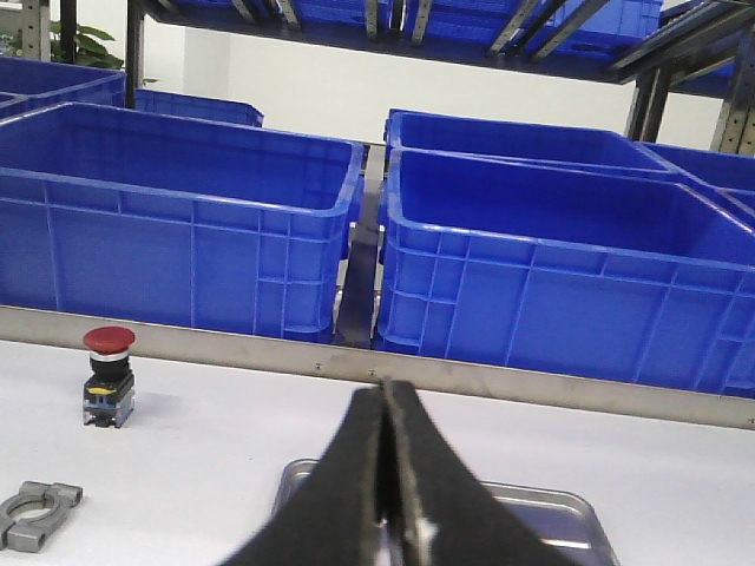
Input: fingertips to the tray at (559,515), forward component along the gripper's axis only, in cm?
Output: Close to 24.8 centimetres.
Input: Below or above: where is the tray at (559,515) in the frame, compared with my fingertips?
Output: The tray at (559,515) appears below the fingertips in the frame.
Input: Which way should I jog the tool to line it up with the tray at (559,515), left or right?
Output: Right, judging by the image.
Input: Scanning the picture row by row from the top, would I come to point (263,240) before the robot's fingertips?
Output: Yes.
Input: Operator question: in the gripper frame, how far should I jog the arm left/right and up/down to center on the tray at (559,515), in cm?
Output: It's 13.4 centimetres right and 25.4 centimetres down in the gripper's frame.
